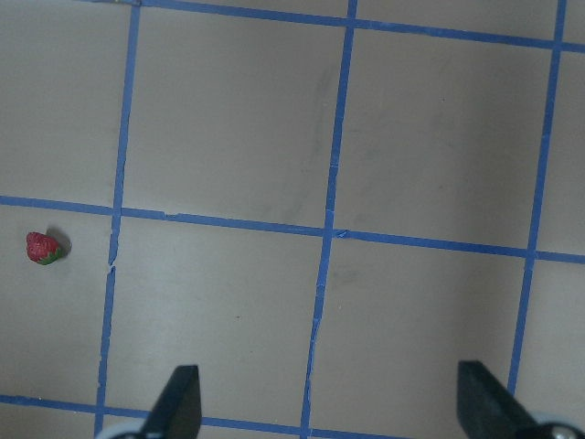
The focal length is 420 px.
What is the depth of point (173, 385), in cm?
13.0
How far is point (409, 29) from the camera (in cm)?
47.2
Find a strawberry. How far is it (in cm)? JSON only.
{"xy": [43, 251], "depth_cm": 45.9}
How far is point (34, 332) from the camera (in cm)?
49.4
